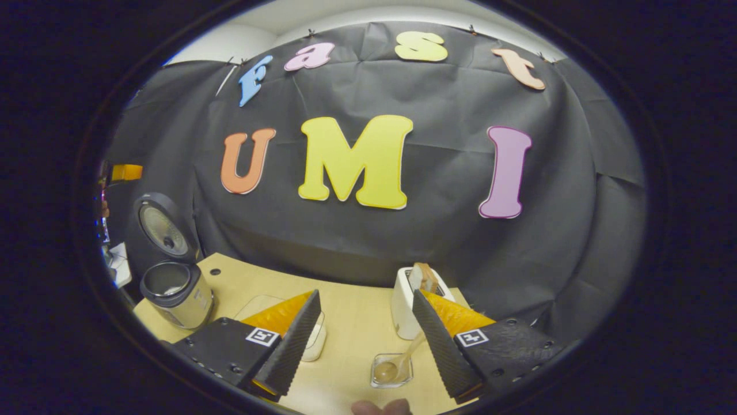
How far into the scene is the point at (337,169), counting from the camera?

~21.3 inches

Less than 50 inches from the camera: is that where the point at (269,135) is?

Yep

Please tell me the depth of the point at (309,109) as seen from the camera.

~20.5 inches

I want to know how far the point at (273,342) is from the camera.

~2.4 inches

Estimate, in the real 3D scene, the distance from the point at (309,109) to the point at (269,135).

~7.8 inches

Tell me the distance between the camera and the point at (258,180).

~25.0 inches

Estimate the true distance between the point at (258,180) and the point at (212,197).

~14.8 inches

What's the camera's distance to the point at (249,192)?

~25.8 inches

